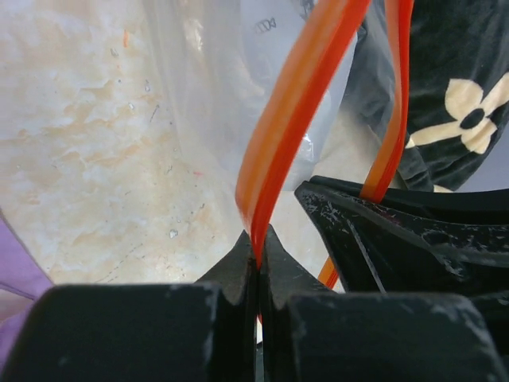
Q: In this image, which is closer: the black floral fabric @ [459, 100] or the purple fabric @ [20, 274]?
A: It's the purple fabric.
